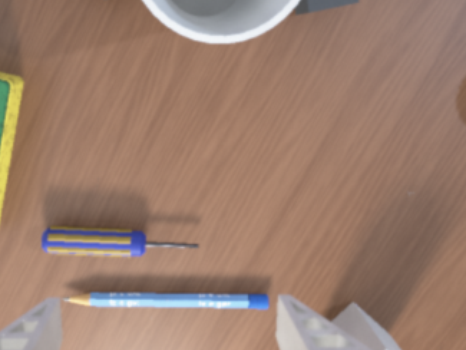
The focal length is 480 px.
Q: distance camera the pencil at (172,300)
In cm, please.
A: 34.4
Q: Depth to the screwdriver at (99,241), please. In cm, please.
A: 31.6
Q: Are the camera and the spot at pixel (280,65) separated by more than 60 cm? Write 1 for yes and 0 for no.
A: 0
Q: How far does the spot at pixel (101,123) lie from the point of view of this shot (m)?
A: 0.311
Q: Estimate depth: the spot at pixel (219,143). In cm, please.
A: 32.6
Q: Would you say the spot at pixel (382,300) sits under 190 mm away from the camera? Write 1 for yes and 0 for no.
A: 0
